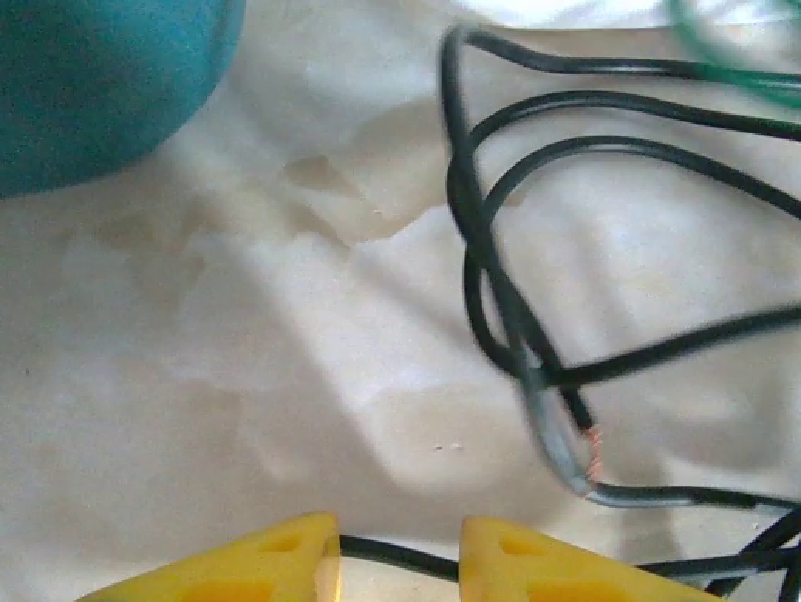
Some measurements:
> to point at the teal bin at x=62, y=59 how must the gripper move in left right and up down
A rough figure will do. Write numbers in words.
Four centimetres left, seven centimetres up.
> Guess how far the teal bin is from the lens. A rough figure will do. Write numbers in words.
Eight centimetres.
